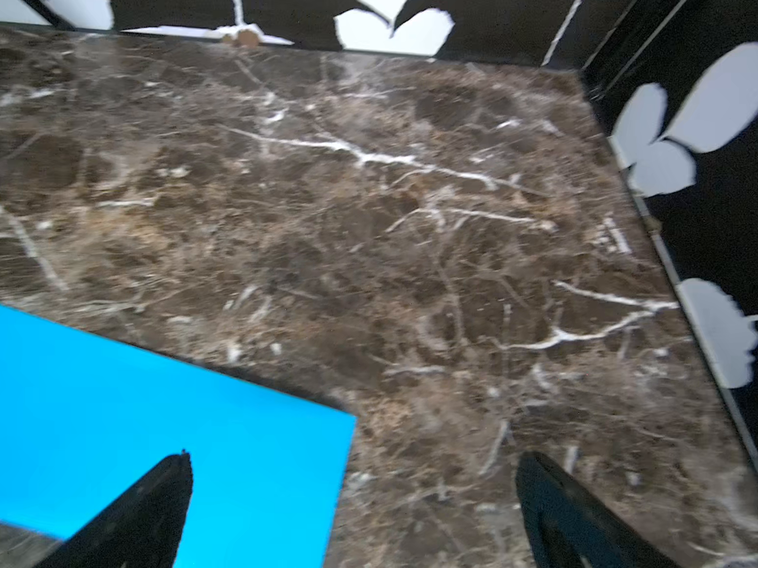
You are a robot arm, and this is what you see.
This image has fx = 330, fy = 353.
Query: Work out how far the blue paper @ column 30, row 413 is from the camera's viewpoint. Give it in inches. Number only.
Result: 8.3
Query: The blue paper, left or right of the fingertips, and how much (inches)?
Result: left 8.0
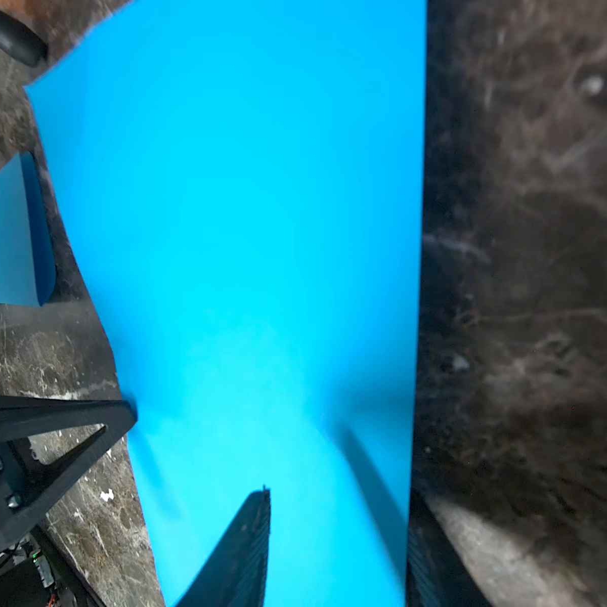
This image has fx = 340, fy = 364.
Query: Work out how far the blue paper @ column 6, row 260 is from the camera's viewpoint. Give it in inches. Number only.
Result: 11.6
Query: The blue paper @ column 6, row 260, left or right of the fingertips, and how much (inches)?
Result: left 11.0
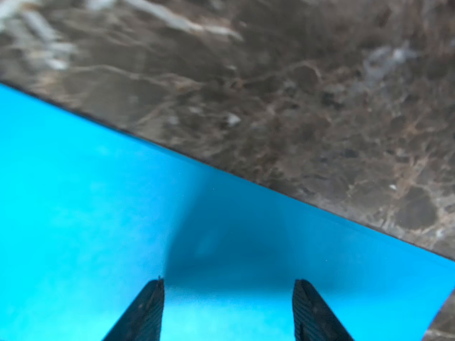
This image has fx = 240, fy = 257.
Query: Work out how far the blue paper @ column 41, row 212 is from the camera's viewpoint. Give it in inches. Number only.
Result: 3.9
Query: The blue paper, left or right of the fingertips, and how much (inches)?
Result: left 3.0
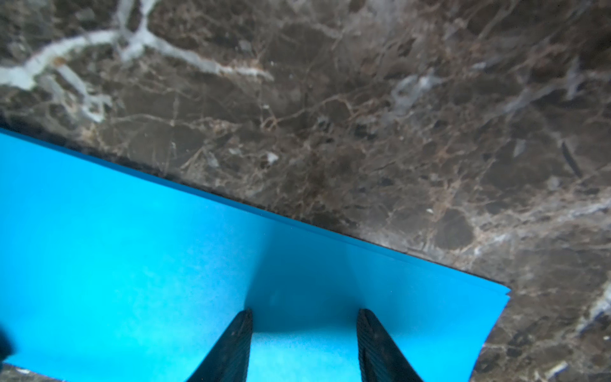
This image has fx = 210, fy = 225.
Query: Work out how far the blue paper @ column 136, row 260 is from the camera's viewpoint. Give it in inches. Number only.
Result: 3.5
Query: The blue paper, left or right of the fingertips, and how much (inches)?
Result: left 2.7
